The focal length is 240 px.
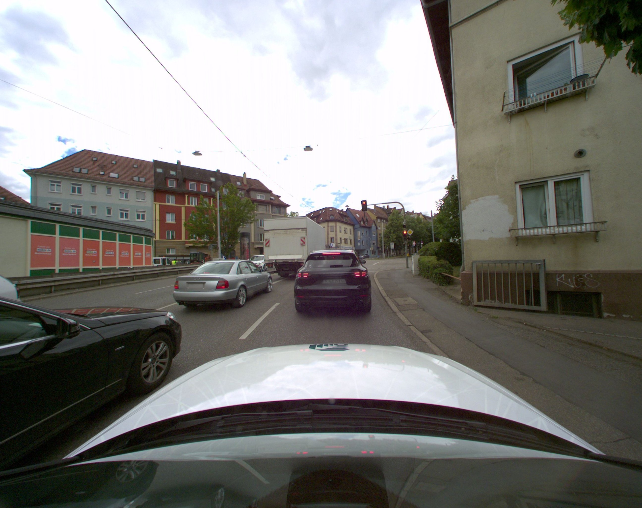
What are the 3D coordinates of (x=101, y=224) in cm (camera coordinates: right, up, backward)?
(-1335, 164, -1431)

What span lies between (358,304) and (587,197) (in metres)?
5.40

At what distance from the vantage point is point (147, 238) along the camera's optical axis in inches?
733

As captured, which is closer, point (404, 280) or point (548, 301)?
point (548, 301)

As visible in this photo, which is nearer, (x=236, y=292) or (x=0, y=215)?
(x=236, y=292)

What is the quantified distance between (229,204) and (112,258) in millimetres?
13910

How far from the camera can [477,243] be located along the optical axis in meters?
6.19

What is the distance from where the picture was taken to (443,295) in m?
7.29

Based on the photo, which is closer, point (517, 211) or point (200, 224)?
point (517, 211)

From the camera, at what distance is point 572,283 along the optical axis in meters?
5.11

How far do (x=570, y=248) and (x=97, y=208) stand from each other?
2115 inches

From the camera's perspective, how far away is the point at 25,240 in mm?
10783

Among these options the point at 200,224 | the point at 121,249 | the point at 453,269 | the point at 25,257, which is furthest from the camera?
the point at 200,224

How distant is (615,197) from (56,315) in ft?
28.5

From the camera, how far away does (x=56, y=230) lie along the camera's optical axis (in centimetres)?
1202

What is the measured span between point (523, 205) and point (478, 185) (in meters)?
1.11

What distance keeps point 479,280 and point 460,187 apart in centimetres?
243

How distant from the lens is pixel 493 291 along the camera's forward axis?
5881 millimetres

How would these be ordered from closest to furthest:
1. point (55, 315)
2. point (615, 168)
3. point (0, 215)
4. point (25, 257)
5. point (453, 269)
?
point (55, 315) < point (615, 168) < point (453, 269) < point (0, 215) < point (25, 257)

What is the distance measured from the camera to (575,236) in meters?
5.18

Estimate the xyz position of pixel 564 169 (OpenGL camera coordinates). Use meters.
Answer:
(5.26, 1.79, -5.29)

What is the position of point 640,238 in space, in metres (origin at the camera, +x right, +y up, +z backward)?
(6.12, 0.27, -4.67)

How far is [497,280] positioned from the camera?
5.82m
